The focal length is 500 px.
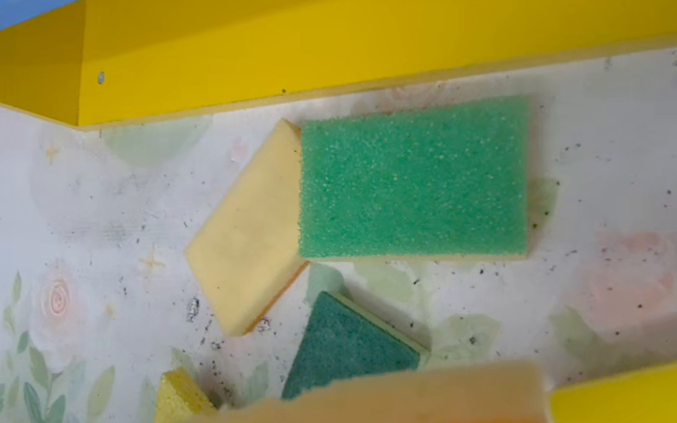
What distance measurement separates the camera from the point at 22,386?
19.18 inches

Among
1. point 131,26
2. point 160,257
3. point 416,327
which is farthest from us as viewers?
point 131,26

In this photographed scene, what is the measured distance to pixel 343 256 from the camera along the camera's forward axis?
261 mm

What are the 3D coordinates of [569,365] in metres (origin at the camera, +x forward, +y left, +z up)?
(0.223, -0.110, -0.069)

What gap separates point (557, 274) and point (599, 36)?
100mm

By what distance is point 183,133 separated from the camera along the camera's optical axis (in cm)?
39.5

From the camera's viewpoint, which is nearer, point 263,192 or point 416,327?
point 416,327

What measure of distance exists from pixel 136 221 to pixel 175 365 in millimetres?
117

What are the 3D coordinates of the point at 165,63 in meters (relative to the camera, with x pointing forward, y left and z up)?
(0.396, 0.128, 0.100)

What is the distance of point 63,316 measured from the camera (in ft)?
1.505

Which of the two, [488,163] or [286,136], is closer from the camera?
[488,163]

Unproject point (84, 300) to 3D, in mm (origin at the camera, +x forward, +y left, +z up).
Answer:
(443, 224, -76)

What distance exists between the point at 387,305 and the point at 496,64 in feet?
0.432

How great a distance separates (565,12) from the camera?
23.7cm

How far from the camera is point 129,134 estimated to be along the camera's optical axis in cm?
43.3

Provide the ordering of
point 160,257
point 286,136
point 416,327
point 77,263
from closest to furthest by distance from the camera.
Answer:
point 416,327, point 286,136, point 160,257, point 77,263

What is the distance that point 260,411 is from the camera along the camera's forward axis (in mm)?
77

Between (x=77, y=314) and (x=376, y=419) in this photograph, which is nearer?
(x=376, y=419)

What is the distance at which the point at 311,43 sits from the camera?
31.9 centimetres

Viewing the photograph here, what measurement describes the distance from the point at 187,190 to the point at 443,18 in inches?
8.56

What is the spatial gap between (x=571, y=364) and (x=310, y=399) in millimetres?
191

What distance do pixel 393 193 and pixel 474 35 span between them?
0.085 meters

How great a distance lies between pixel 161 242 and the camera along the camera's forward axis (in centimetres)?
39.4
